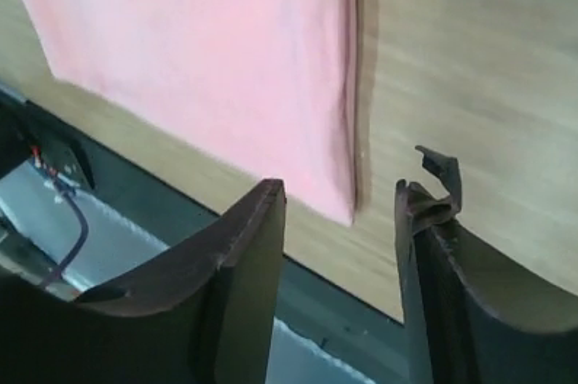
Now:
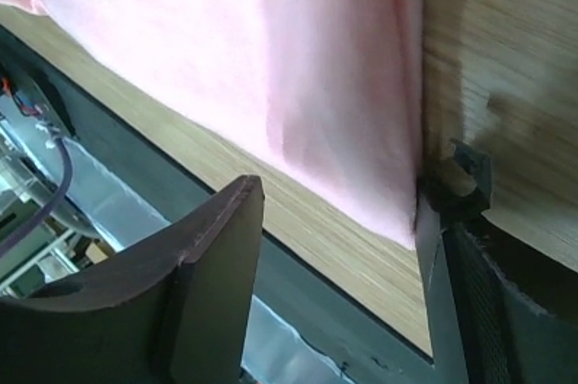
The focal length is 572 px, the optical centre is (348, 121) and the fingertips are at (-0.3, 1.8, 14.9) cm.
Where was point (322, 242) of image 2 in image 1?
[311, 242]
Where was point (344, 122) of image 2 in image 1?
[329, 150]
